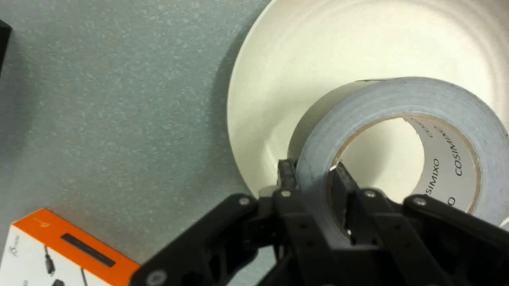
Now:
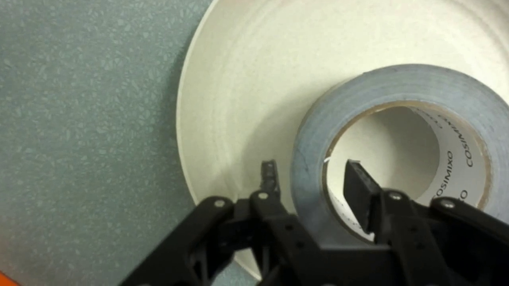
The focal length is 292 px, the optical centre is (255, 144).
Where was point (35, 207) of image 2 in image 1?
[116, 187]
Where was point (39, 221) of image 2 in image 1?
[120, 197]
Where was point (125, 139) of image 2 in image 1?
[186, 133]
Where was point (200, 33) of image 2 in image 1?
[247, 54]
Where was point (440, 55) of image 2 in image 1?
[437, 62]
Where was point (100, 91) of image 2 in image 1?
[164, 97]
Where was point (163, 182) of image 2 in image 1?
[217, 166]
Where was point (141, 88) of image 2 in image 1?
[197, 93]
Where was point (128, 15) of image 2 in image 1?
[185, 35]
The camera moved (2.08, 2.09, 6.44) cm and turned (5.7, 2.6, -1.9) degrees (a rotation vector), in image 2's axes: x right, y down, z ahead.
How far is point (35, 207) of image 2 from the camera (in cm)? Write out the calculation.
In image 1: (116, 187)
Lens distortion: small
With the camera's turn undone = (116, 187) rotated by (-5.7, -2.6, 1.9) degrees = (95, 213)
Parallax in x = 95 - 35 = 60 px
Pixels from centre = 95 - 255 = -160 px
Depth = (focal length * move right - pixels from centre * move ahead) / parallax = (292 * 2.08 - (-160) * 6.44) / 60 = (607.36 - (-1030.4)) / 60 = 1637.76 / 60 = 27.3 cm
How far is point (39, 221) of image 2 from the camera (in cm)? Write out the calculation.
In image 1: (120, 197)
Lens distortion: small
With the camera's turn undone = (120, 197) rotated by (-5.7, -2.6, 1.9) degrees = (98, 224)
Parallax in x = 98 - 39 = 59 px
Pixels from centre = 98 - 255 = -157 px
Depth = (focal length * move right - pixels from centre * move ahead) / parallax = (292 * 2.08 - (-157) * 6.44) / 59 = (607.36 - (-1011.08)) / 59 = 1618.44 / 59 = 27.4 cm
